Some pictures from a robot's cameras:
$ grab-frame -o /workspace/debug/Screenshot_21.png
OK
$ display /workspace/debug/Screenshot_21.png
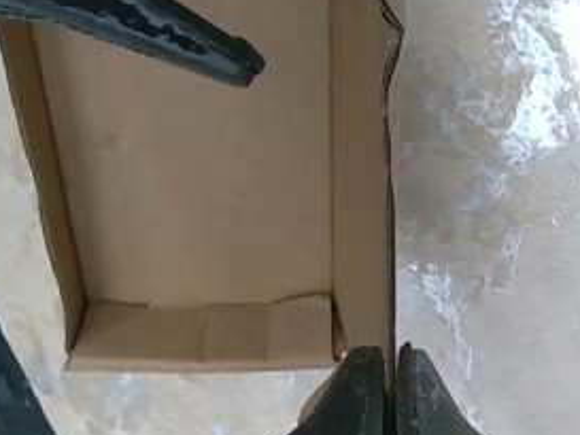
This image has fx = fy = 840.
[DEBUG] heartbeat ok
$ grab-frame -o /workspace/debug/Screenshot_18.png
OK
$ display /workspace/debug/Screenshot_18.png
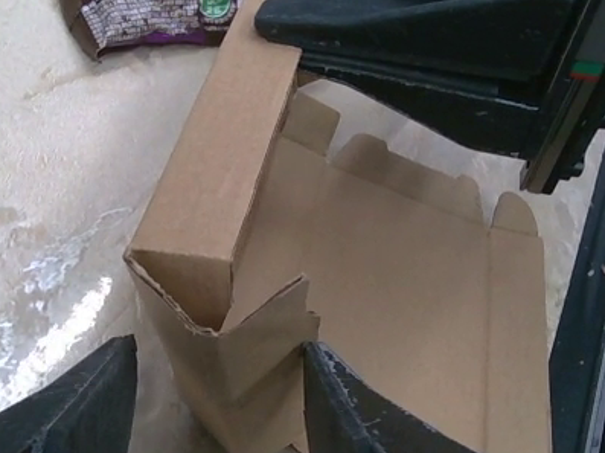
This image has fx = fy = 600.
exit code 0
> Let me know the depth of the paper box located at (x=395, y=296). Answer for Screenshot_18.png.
246 mm.
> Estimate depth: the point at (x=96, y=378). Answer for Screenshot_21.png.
368 mm.
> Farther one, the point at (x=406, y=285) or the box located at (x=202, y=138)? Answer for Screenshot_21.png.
The point at (x=406, y=285).
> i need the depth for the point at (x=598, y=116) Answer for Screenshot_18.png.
167 mm.
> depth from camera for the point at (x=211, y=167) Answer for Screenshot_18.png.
136 mm.
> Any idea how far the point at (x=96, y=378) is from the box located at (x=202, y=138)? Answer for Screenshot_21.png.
168 mm.
